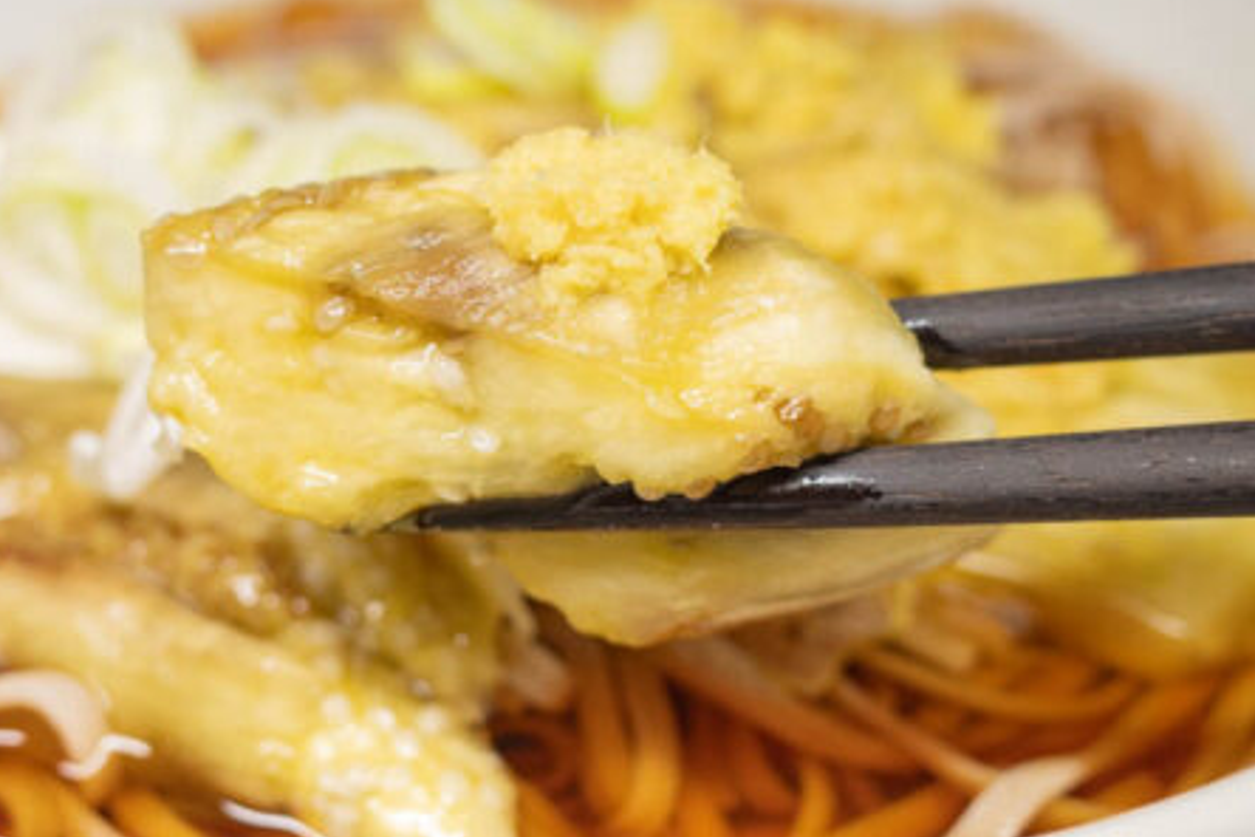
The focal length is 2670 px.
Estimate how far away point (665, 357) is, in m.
0.176
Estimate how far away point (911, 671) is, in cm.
23.0
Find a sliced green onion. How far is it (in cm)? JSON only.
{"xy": [510, 32], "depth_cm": 28.4}
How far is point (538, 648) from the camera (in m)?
0.222
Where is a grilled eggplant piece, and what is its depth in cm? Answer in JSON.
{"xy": [544, 369], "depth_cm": 17.7}
